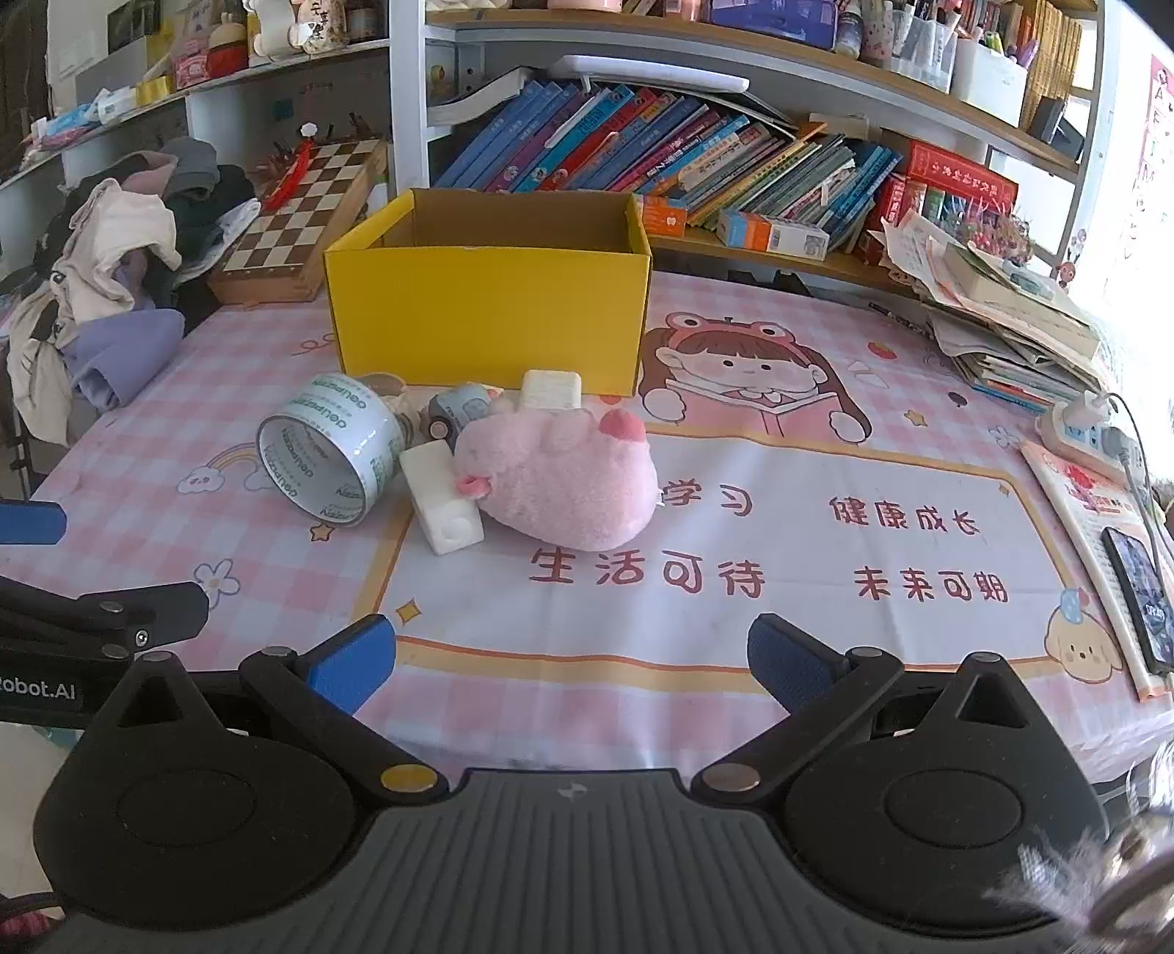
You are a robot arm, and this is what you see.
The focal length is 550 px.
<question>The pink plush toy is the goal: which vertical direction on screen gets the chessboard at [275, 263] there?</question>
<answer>Down</answer>
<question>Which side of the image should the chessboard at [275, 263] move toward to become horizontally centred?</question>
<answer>Right</answer>
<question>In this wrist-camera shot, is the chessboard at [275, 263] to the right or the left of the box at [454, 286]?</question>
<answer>Left</answer>
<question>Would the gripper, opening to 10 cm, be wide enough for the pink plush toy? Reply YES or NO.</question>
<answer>YES</answer>
